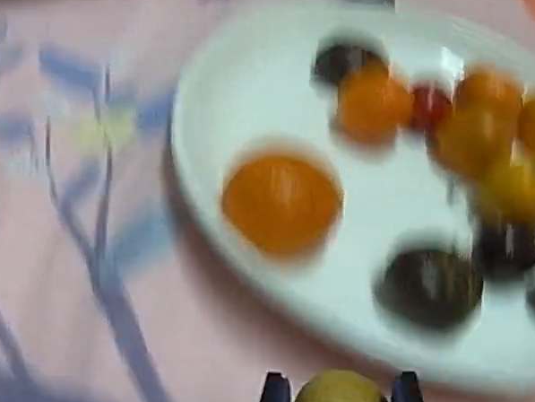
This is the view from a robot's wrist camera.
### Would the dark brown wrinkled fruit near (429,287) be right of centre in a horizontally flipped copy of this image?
no

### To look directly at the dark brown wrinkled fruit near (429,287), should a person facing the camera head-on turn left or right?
left

